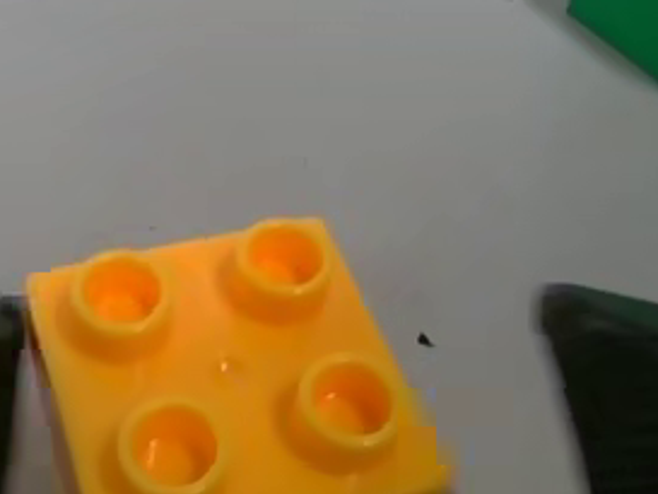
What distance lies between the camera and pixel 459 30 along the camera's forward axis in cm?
18.3

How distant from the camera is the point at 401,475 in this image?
84 mm

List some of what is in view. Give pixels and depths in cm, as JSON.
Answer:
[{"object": "yellow cube", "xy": [230, 444], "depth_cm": 8.2}]

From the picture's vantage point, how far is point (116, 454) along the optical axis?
3.06 inches

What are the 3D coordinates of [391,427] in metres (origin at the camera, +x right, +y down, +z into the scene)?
(0.005, 0.016, 0.084)

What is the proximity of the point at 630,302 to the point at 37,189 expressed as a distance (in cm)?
8.6

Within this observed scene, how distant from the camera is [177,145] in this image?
152 millimetres

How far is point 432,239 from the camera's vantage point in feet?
0.49

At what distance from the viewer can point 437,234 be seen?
0.15m

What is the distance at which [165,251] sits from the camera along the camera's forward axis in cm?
9.4

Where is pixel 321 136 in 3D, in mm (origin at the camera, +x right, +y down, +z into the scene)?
(-1, -18, 159)

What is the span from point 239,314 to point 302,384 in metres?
0.01

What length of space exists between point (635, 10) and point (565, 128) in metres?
0.03

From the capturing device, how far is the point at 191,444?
0.08 m

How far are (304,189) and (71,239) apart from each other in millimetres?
37
